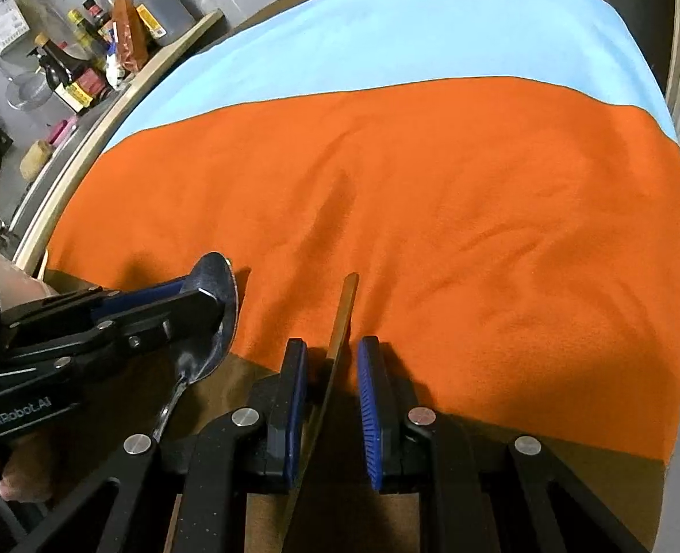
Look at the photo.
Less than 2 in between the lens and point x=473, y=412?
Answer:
no
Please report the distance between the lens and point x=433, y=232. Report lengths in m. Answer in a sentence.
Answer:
From where the picture was taken, point x=433, y=232 is about 0.123 m away.
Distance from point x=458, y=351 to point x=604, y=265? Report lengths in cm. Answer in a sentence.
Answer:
The straight-line distance between point x=604, y=265 and point x=458, y=351 is 5.8 cm.
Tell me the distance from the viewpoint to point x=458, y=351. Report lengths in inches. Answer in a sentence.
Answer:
The range from the camera to point x=458, y=351 is 4.0 in.
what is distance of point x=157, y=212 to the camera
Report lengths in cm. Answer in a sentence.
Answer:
The estimated depth of point x=157, y=212 from the camera is 20.1 cm.
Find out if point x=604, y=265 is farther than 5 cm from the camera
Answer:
yes
